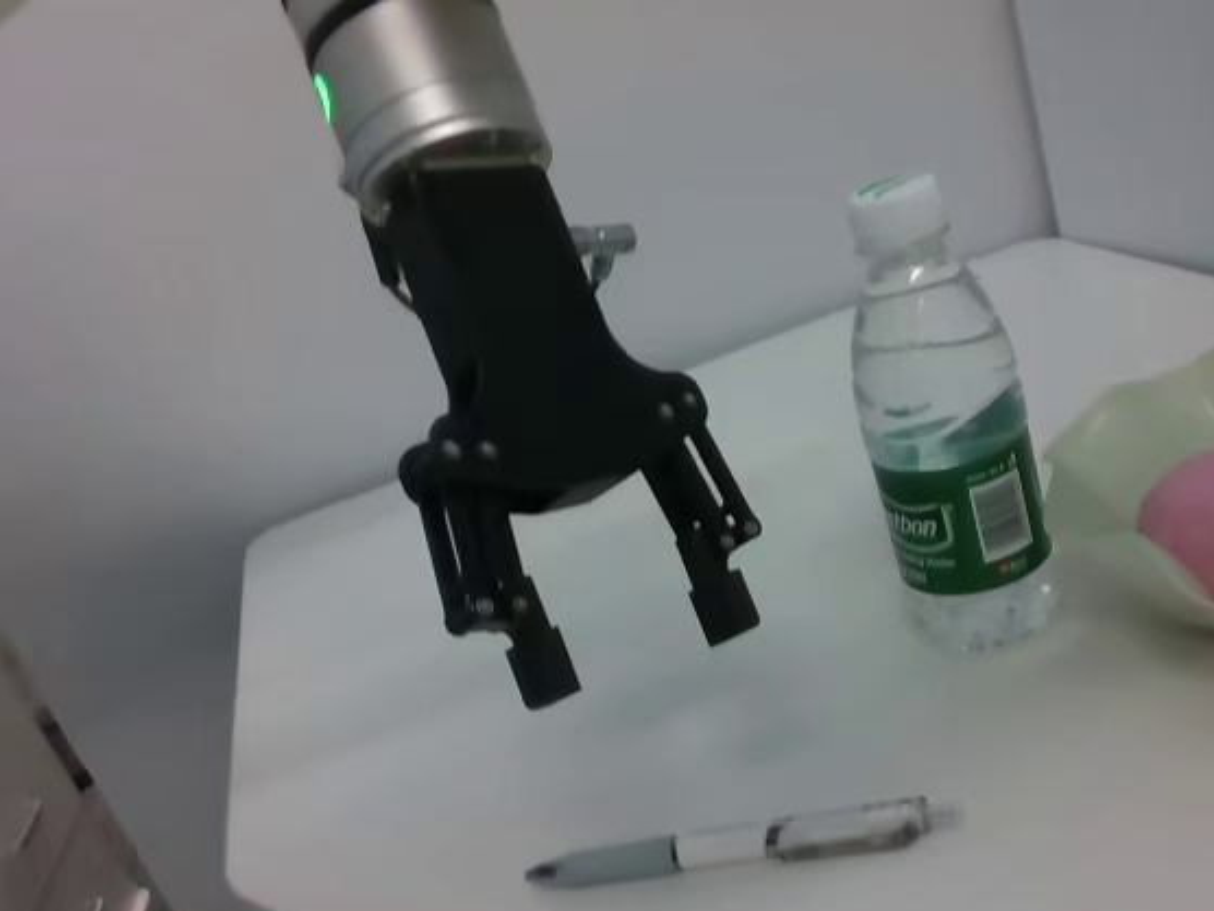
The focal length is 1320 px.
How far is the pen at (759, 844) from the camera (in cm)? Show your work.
Actual span ~ 14.7 cm
Edges: (530, 880), (957, 814)
Span in pixels = sqrt((957 - 530)**2 + (880 - 814)**2) = 432 px
Depth = focal length * actual span / span in pixels = 1320 * 14.7 / 432 = 44.9 cm
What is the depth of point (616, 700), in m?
0.55
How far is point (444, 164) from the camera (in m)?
0.38
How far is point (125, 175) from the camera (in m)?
0.78
